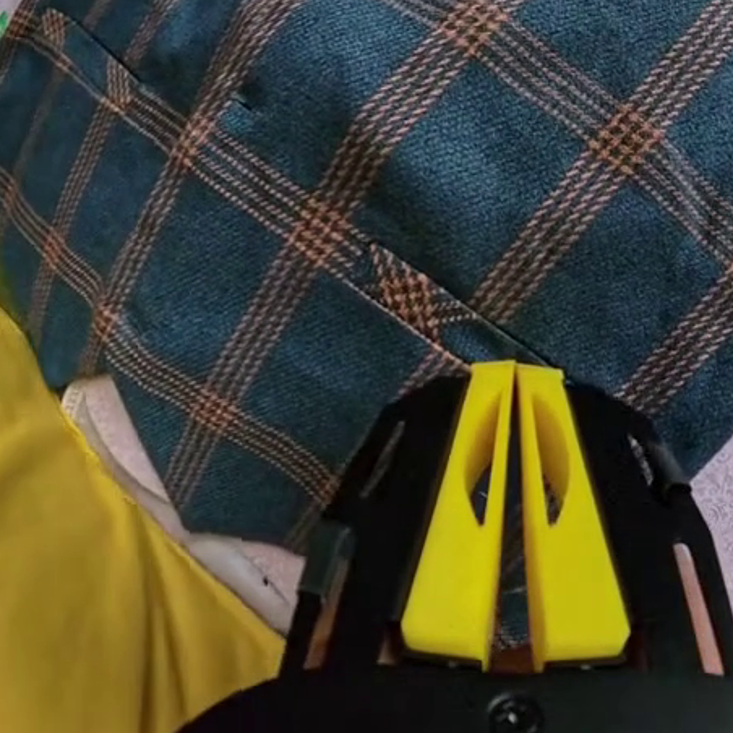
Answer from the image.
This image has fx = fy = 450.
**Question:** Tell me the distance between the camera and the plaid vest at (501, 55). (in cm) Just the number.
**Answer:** 13.4

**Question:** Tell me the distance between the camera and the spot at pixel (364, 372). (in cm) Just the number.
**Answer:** 18.1

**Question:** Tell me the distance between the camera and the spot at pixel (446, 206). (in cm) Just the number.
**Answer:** 15.2

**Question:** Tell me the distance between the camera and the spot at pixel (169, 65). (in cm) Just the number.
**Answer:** 18.4

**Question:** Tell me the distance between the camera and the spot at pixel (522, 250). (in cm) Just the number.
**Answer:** 14.9

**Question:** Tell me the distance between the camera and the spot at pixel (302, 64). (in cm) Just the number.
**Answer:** 15.6

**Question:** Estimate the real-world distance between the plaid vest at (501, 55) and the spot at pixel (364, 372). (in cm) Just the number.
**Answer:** 13.0

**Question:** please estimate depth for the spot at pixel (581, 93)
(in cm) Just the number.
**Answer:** 12.9

